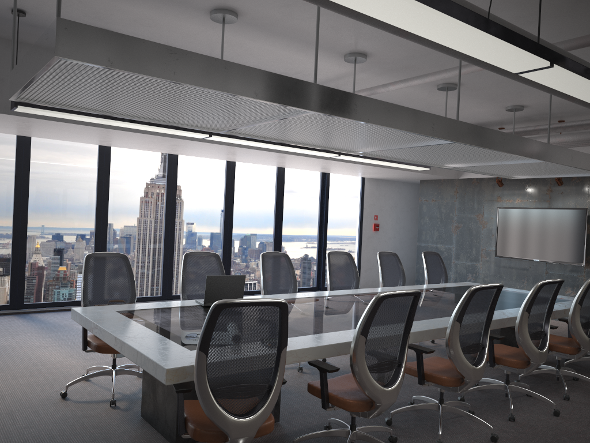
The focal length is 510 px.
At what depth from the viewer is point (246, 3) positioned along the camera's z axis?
4302 mm

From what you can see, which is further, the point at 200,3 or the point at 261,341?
the point at 200,3

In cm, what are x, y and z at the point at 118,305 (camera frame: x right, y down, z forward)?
(-151, 71, 436)

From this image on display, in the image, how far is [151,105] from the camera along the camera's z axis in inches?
143

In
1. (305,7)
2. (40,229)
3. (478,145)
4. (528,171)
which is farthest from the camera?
(40,229)

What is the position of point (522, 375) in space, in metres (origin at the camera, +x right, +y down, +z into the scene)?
(2.27, 1.53, 5.11)

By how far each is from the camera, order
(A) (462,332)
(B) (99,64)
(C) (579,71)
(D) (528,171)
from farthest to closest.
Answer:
(D) (528,171), (A) (462,332), (C) (579,71), (B) (99,64)

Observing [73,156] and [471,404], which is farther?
[73,156]

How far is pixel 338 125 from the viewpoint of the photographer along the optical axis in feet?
13.3

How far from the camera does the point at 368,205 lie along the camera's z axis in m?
11.6

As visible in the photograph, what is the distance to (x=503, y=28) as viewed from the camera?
2.48m

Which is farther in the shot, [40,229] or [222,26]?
[40,229]

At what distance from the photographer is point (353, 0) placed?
2061 millimetres

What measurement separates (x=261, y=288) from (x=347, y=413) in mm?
1867

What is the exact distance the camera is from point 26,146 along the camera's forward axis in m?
7.41

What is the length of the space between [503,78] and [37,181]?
258 inches

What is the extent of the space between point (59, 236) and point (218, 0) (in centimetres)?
498

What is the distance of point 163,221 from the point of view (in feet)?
28.7

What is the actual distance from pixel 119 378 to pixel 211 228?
4728 mm

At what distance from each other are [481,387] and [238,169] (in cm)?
624

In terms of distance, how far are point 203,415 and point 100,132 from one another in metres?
4.75

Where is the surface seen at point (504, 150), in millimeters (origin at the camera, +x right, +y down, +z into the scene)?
(2025, -688, 4940)

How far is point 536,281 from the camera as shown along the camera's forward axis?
9.20 m
